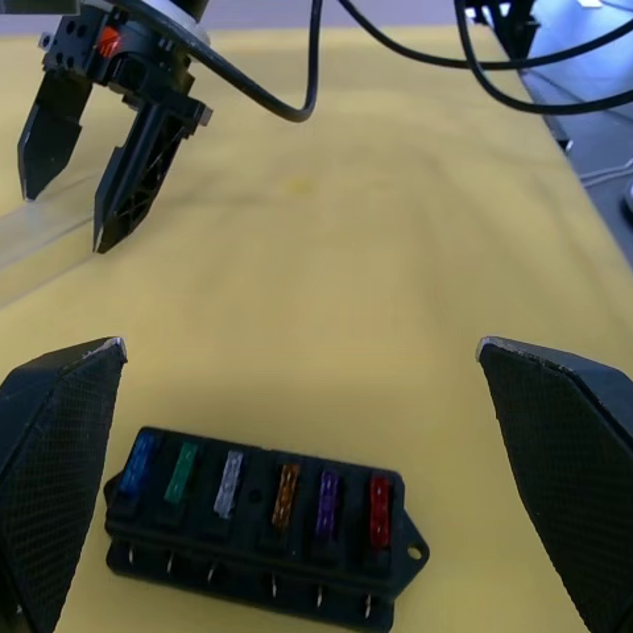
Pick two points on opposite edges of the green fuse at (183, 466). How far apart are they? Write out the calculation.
Physical size ≈ 1.9 cm
Endpoints: (171, 501), (192, 443)
Apparent size = √((192 - 171)² + (501 - 443)²) = 62 px
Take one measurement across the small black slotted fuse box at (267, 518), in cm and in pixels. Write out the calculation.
Physical size ≈ 4.7 cm
Endpoints: (248, 603), (282, 453)
Apparent size = √((282 - 248)² + (603 - 453)²) = 154 px
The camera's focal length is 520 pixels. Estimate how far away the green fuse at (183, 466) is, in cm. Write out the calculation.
Distance = focal length × physical size / apparent size = 520 × 1.9 / 62 = 15.9 cm
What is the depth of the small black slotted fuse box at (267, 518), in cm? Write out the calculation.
Distance = focal length × physical size / apparent size = 520 × 4.7 / 154 = 15.9 cm
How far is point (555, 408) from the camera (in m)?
0.076
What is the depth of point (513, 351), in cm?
8.9
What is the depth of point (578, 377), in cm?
7.3
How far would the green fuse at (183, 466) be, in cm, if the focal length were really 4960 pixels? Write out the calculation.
Distance = focal length × physical size / apparent size = 4960 × 1.9 / 62 = 152.0 cm
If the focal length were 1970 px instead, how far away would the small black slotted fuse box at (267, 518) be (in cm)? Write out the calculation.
Distance = focal length × physical size / apparent size = 1970 × 4.7 / 154 = 60.1 cm
